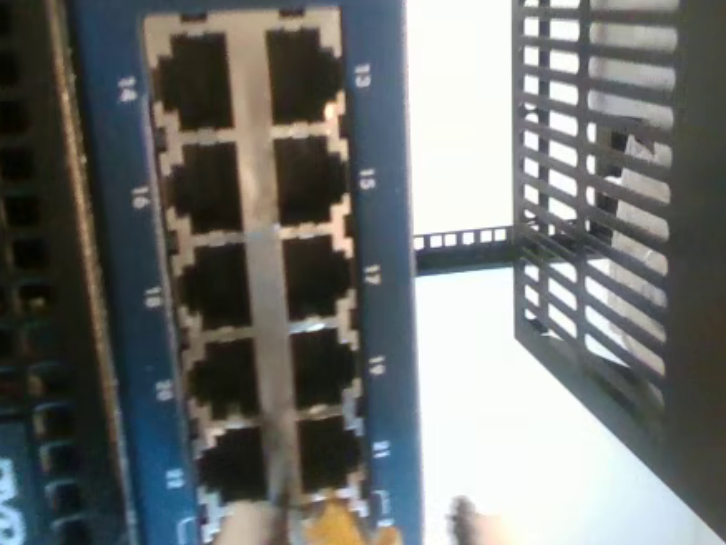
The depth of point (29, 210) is 12 cm.
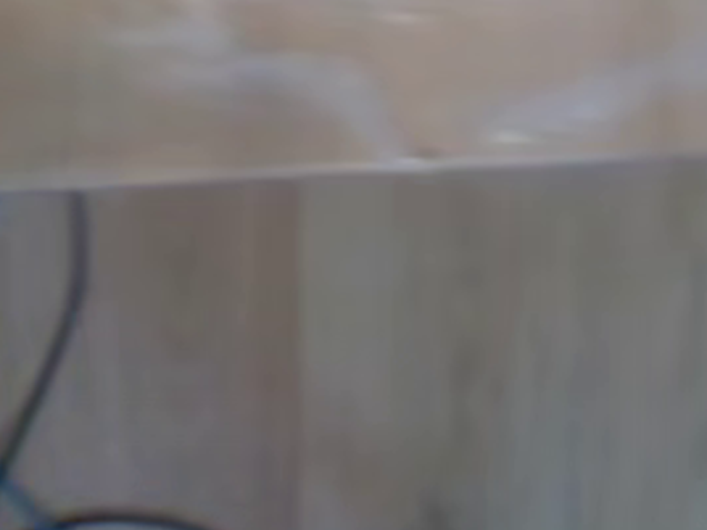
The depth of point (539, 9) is 31 cm.
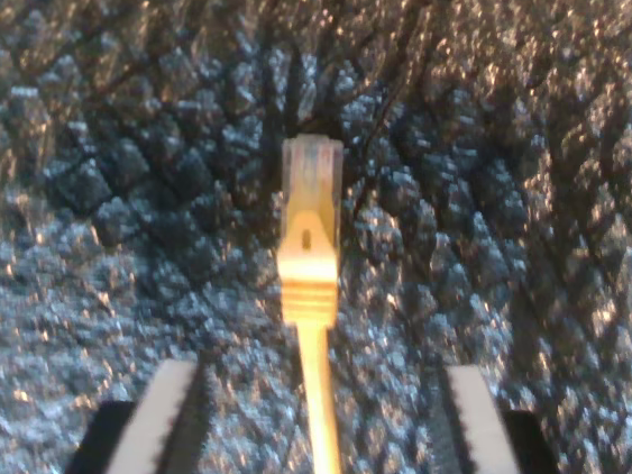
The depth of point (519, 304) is 16 cm.
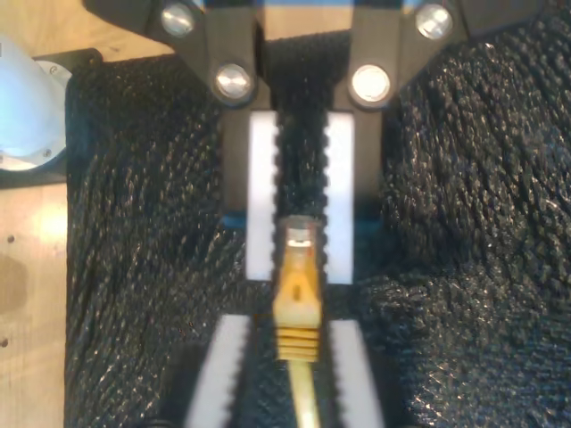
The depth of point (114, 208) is 45 cm.
